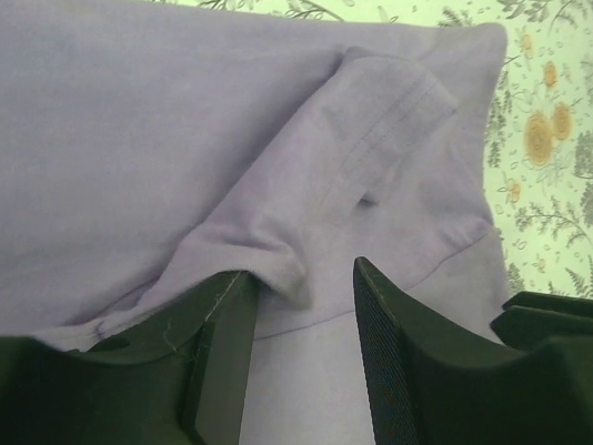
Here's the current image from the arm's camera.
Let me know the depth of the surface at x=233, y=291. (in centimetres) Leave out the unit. 10.9
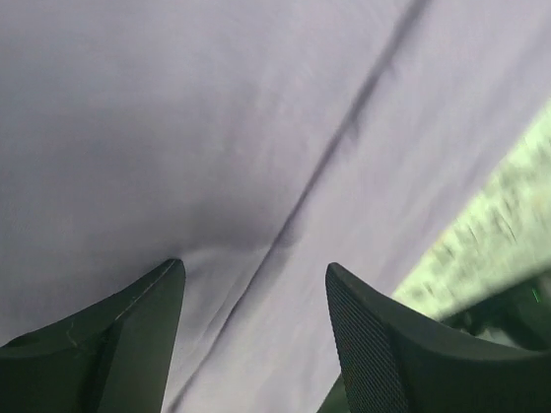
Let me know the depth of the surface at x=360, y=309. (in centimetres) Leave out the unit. 9.8
